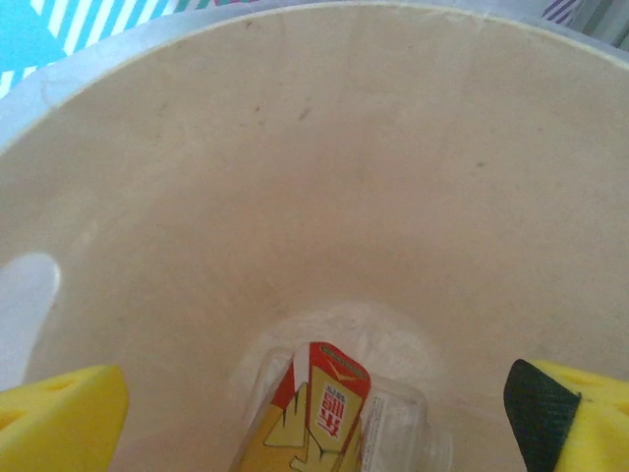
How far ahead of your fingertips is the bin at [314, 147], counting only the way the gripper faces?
approx. 15 centimeters
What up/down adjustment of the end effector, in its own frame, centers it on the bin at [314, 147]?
2 centimeters up
